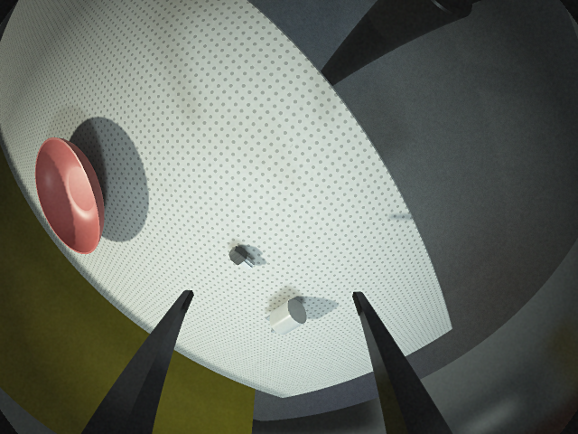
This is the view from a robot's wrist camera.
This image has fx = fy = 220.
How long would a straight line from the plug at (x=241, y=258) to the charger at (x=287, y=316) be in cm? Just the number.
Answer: 10.3
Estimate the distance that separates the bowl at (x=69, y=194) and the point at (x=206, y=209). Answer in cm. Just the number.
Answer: 26.0
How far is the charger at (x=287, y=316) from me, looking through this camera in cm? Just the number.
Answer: 27.0
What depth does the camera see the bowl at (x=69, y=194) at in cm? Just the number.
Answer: 21.9
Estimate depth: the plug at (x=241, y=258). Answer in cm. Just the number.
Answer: 25.0
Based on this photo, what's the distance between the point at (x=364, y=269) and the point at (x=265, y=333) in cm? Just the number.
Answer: 20.9
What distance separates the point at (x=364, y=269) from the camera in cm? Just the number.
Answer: 27.9
